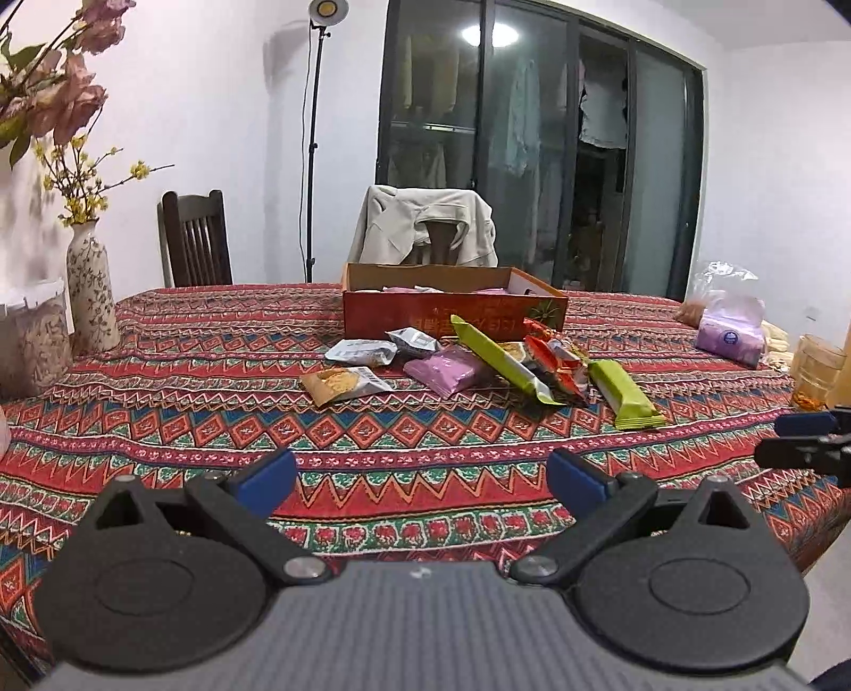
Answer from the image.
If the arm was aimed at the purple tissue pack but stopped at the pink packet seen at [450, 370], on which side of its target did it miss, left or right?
left
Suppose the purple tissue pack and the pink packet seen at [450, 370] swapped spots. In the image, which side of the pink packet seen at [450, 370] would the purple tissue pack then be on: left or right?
left
